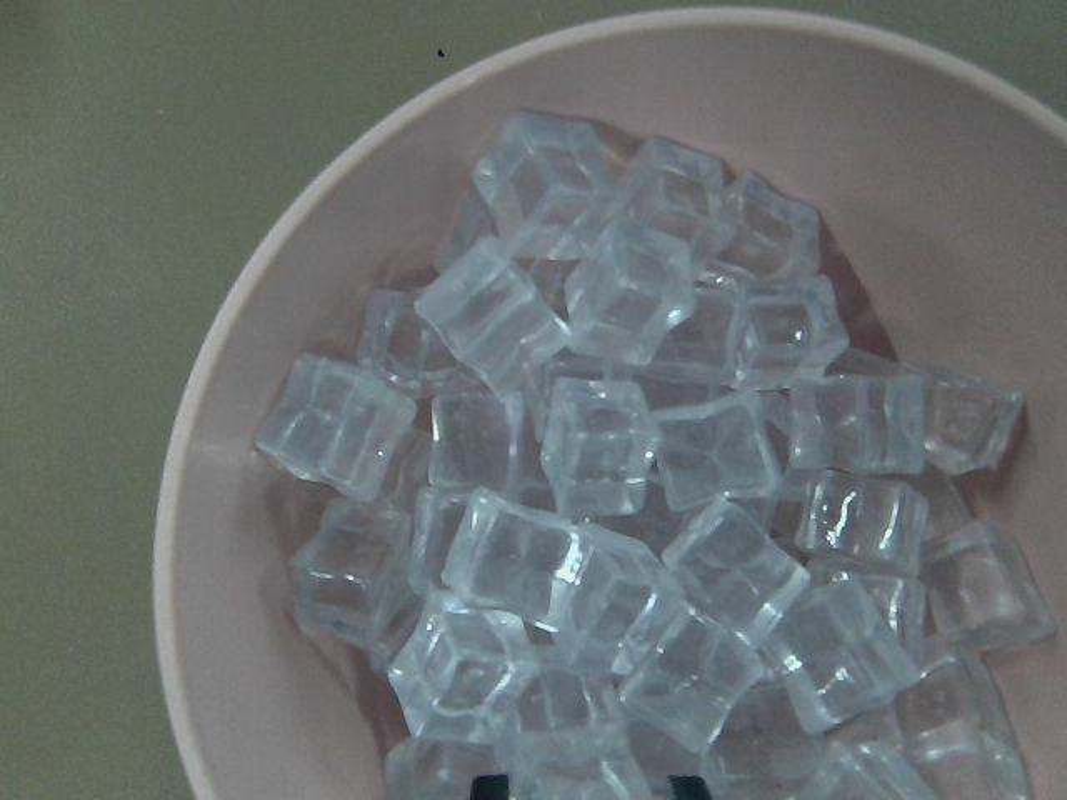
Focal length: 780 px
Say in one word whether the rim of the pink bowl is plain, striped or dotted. Plain
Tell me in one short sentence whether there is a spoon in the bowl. No, there is no spoon in the bowl.
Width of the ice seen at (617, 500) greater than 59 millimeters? No
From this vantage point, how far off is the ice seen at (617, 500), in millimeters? 167
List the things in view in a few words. Clear cubes, pink bowl, greenish surface, dark gripper tips
